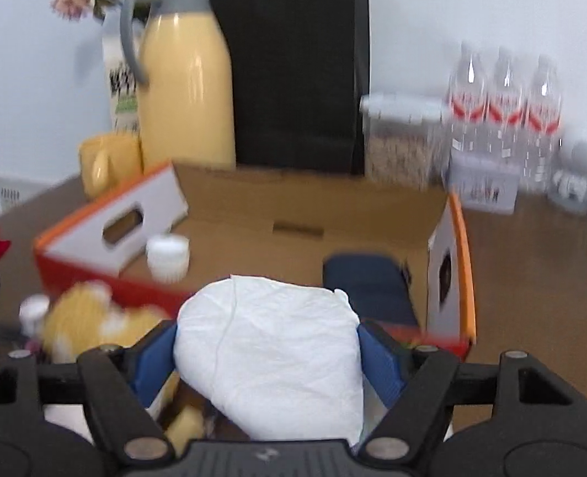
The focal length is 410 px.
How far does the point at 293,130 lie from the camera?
24.18 inches

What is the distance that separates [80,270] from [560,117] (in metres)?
0.694

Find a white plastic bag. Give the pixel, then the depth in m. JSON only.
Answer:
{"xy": [271, 358], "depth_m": 0.126}

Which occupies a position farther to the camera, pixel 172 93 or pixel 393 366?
pixel 172 93

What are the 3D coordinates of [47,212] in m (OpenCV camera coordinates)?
(-0.354, -0.036, 0.515)

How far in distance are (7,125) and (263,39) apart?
3.136ft

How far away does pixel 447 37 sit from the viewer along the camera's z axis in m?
0.568

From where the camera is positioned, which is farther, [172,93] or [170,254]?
[172,93]

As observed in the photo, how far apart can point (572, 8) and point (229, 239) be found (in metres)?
0.634

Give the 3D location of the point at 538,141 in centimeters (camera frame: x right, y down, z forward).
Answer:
(37.9, -14.6, 54.0)

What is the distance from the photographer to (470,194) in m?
0.536

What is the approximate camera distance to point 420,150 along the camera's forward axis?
21.15 inches

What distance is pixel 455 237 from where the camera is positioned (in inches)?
12.82

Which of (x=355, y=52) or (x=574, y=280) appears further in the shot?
(x=355, y=52)

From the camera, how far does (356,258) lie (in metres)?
0.361

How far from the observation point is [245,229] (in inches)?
18.47

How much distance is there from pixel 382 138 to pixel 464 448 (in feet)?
1.772

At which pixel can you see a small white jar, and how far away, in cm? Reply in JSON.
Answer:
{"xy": [167, 255], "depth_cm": 36.8}

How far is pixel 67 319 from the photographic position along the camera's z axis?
0.236 m
